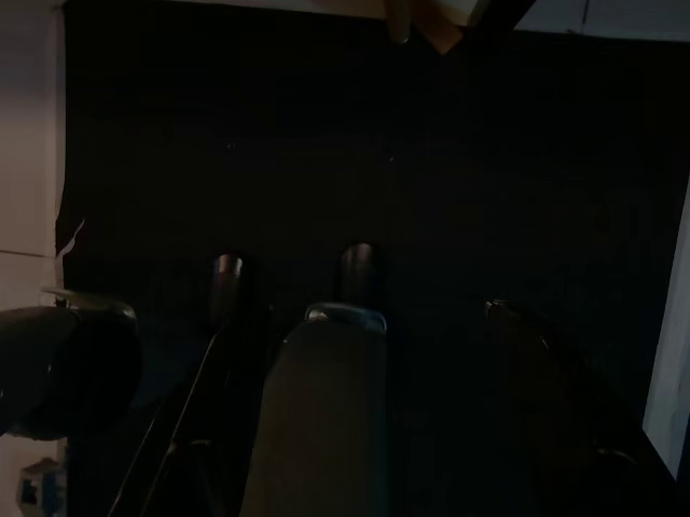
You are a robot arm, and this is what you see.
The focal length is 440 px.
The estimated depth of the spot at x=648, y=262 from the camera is 0.587 m.
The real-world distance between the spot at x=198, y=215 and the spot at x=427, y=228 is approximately 0.329 m.
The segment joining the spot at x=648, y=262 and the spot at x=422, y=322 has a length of 0.325 m.
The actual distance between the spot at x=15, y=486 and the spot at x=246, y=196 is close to 0.612 m.
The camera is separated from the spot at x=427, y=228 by 0.602 m.
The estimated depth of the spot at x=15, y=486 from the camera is 0.689 m.
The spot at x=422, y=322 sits 0.615 m from the camera.
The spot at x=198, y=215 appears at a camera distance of 0.620 m.
